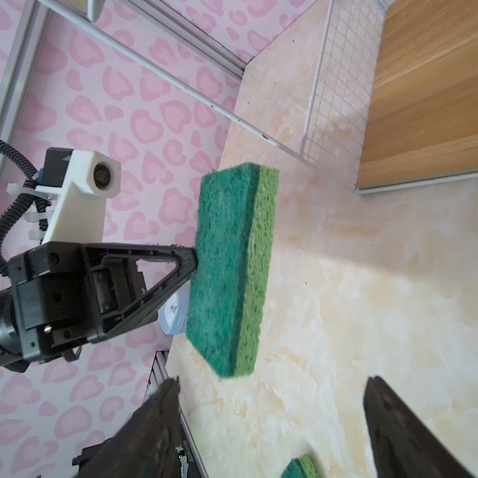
* **sideways and up-down end effector shift to the green sponge located at <239, 191>:** Left 1.7 centimetres, then up 4.0 centimetres.
* **the green sponge located at <239, 191> along-axis offset from fingertips:** 9.3 centimetres.
